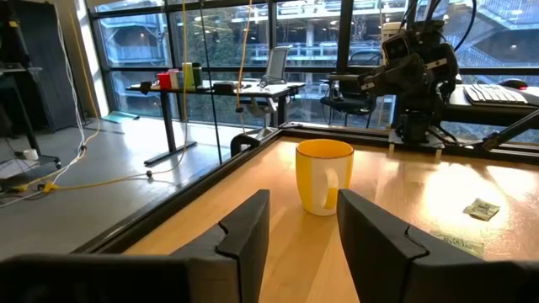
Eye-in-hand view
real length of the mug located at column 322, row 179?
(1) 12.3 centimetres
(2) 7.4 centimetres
1
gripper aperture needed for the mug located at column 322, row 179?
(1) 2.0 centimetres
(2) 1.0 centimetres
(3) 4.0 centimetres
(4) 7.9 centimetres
4
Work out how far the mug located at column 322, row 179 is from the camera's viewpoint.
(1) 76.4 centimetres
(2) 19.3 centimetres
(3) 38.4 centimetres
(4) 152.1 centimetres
3
